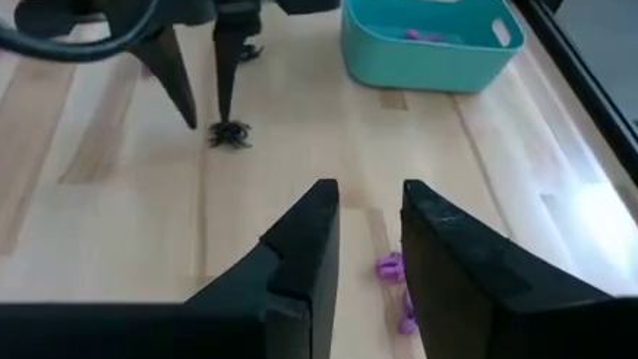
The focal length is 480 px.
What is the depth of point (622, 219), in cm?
36.3
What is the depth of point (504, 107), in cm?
42.8
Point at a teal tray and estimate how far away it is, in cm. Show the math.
Location: (451, 63)
Endpoints: (343, 25), (520, 47)
Size in the image = √((520 - 343)² + (47 - 25)²) = 178 px
Actual size ≈ 15.4 cm
Distance = focal length × actual size / size in the image = 480 × 15.4 / 178 = 41.5 cm
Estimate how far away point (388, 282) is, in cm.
29.0
